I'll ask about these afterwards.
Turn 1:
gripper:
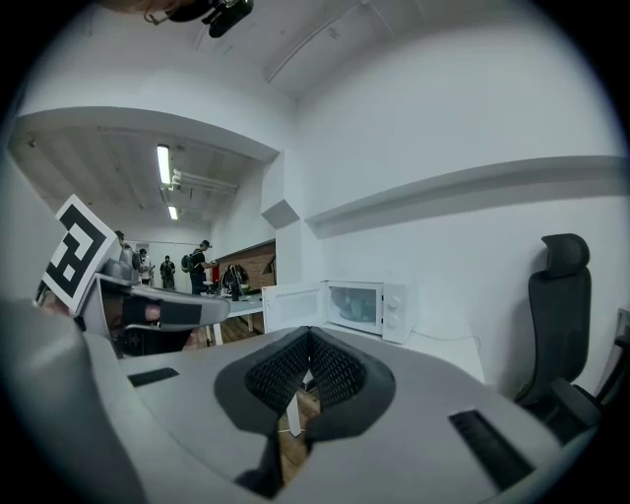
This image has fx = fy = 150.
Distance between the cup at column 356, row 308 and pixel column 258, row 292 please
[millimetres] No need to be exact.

Close to 1422 millimetres.

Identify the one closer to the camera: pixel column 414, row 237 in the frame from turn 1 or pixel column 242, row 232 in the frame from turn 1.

Pixel column 414, row 237 in the frame from turn 1 is nearer.

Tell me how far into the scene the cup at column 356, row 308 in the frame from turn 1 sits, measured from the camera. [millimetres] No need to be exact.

The cup at column 356, row 308 in the frame from turn 1 sits about 728 millimetres away.

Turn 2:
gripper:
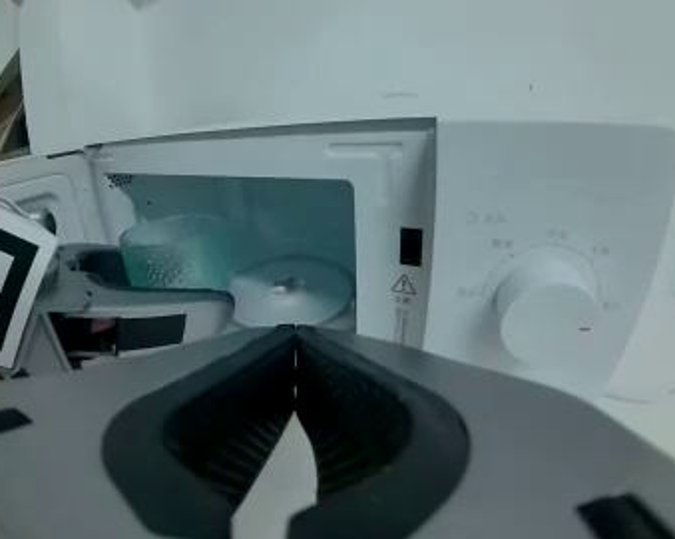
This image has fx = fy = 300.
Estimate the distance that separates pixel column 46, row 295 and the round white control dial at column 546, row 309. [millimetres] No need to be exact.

Straight line: 215 millimetres.

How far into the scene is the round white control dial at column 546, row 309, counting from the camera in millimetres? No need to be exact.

The camera is 107 millimetres from the round white control dial at column 546, row 309.

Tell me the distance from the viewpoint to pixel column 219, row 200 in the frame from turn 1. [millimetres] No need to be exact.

I'd estimate 3650 millimetres.

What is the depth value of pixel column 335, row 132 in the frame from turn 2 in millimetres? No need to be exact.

Maybe 145 millimetres.

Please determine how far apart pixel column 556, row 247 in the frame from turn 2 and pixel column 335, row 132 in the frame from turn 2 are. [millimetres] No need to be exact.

Just about 114 millimetres.

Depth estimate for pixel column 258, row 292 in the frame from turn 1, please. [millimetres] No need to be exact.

Maybe 1781 millimetres.

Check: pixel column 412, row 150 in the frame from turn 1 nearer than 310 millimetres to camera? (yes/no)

No

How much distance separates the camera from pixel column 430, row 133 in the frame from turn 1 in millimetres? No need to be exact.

About 525 millimetres.

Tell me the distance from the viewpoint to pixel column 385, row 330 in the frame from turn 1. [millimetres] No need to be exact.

About 547 millimetres from the camera.

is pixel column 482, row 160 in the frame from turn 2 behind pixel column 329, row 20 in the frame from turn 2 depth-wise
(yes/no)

No

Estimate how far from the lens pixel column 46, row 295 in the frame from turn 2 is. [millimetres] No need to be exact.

112 millimetres or so.

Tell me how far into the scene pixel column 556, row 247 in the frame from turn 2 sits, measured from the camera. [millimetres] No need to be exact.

Roughly 104 millimetres from the viewpoint.

